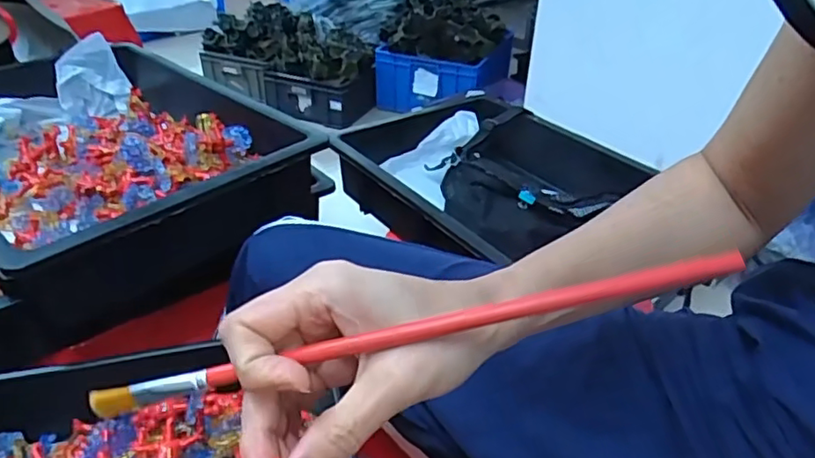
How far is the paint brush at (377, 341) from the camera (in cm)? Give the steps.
Edges: (88, 407), (745, 262)
Real span across the line of sight ~ 26.4 cm
Span in pixels = sqrt((745 - 88)**2 + (407 - 262)**2) = 673 px
Focal length ~ 590 px
Distance from the camera = focal length * real span / span in pixels = 590 * 26.4 / 673 = 23.1 cm
